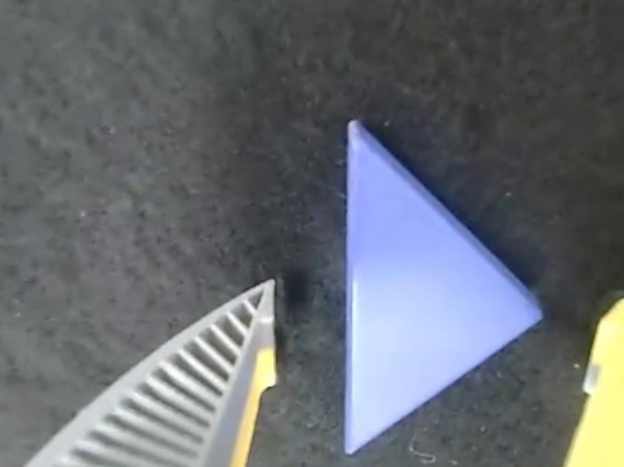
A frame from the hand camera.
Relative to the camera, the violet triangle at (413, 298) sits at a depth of 117 millimetres.
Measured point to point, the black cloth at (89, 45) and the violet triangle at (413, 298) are 71 millimetres apart.
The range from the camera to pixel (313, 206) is 114 millimetres.
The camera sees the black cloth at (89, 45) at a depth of 104 millimetres.
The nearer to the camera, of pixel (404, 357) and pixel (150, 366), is pixel (150, 366).
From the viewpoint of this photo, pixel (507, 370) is 126 millimetres away.
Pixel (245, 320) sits 116 millimetres from the camera.
